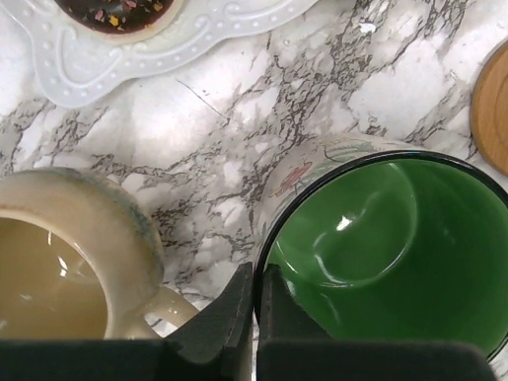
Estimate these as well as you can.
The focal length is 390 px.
With the camera turning leftward, would whatever is at the centre of the current view leave the shot later or earlier than the beige mug? Answer: earlier
Would an arrow drawn from the gripper pointing away from the beige mug aim to the right or left? Answer: right
